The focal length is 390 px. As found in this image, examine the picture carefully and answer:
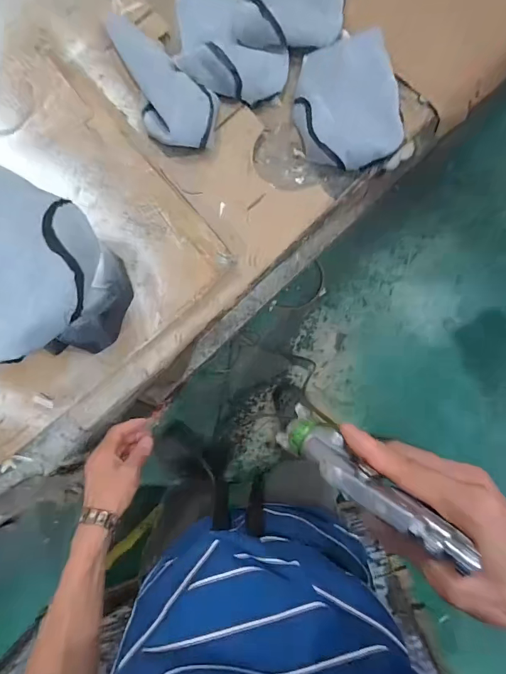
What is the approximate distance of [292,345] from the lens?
55.26 inches

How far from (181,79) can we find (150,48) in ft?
0.32

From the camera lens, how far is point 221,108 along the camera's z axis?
68.1cm

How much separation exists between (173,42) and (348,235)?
80.8cm

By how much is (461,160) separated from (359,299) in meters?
0.68

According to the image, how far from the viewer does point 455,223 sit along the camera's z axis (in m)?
1.40

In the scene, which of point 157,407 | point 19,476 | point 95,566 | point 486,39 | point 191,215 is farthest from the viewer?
point 157,407

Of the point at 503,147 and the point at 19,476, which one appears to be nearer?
the point at 19,476

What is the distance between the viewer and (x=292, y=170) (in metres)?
0.70

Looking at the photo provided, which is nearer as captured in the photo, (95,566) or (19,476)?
(95,566)

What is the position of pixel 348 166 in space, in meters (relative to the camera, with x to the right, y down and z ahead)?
(0.166, -0.296, 0.671)

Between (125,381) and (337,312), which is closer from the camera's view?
(125,381)

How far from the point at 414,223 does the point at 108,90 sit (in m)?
1.17

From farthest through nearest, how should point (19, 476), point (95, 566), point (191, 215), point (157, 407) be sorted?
point (157, 407), point (19, 476), point (191, 215), point (95, 566)

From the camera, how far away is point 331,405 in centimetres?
139.4

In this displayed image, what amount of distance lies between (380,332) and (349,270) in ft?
0.83

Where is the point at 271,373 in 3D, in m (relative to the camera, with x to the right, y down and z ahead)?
(0.067, 0.133, 1.397)

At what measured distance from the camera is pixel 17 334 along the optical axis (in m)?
0.46

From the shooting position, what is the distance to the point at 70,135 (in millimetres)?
666

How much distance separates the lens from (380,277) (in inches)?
55.24

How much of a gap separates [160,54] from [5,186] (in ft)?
1.21

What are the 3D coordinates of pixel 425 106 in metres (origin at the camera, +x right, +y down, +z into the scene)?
(0.324, -0.433, 0.727)

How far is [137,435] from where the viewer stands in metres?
0.57
